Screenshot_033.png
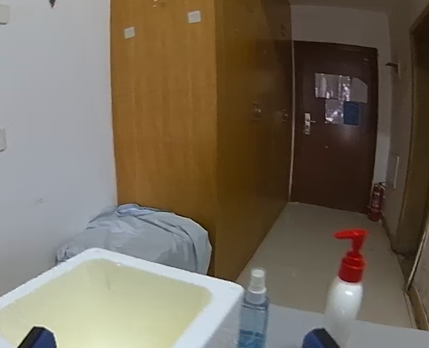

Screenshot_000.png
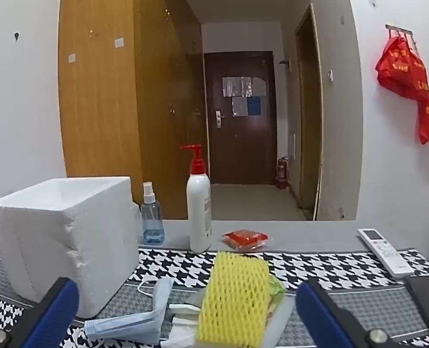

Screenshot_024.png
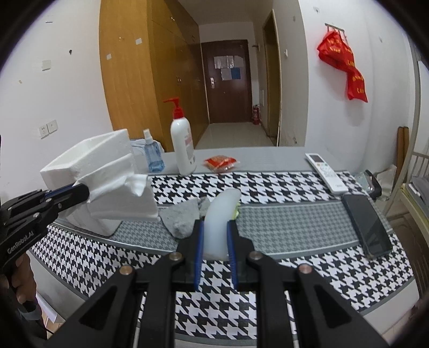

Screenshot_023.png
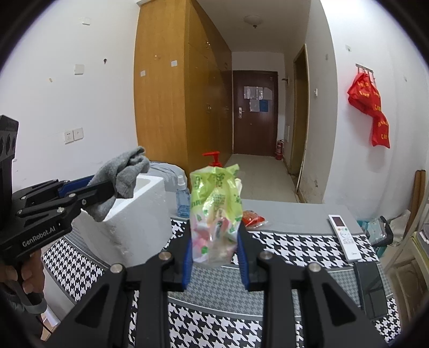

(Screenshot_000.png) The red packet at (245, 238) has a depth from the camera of 48cm.
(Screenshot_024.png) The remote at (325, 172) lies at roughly 34cm from the camera.
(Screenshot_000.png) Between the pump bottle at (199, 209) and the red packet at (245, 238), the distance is 11cm.
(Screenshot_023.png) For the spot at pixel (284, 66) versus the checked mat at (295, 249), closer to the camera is the checked mat at (295, 249).
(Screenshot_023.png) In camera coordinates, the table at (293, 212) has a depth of 47cm.
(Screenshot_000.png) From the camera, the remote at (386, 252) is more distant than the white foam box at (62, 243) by 14cm.
